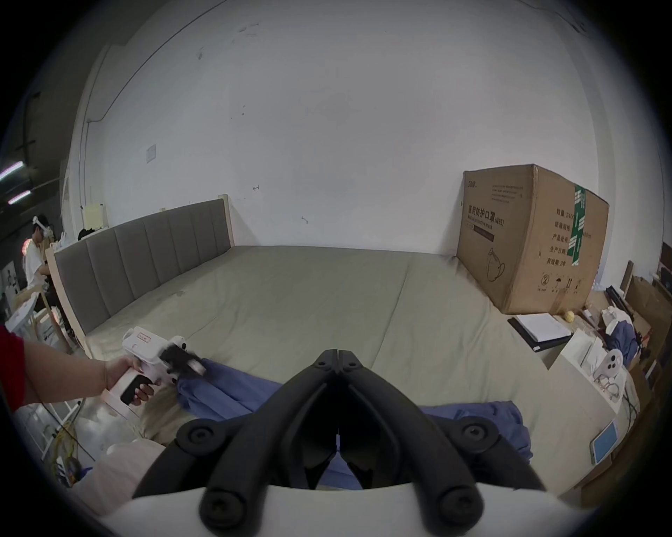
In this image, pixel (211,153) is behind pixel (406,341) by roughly 671 mm.
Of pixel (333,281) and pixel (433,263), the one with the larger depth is pixel (433,263).
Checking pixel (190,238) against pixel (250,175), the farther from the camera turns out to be pixel (250,175).
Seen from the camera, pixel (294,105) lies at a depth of 910 mm.
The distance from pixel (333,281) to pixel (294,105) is 1057 mm.
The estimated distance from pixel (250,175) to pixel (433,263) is 1216 mm.
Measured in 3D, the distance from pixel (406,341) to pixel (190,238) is 1176 mm.
